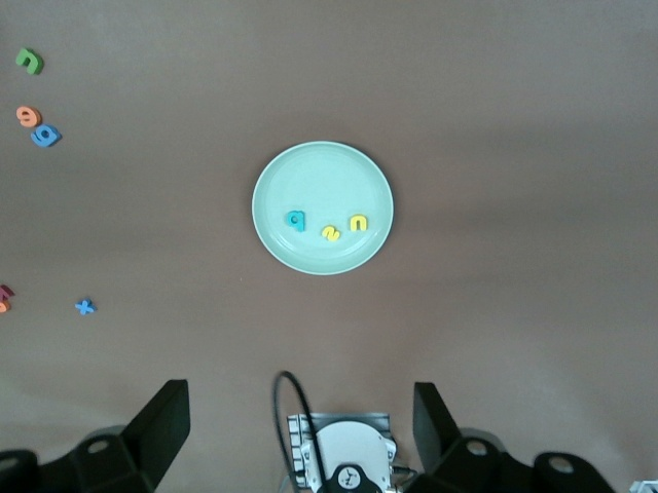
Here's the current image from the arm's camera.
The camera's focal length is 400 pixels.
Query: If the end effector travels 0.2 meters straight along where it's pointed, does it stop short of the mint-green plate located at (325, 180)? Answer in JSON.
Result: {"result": true}
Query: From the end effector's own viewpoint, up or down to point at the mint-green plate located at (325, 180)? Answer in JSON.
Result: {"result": "up"}
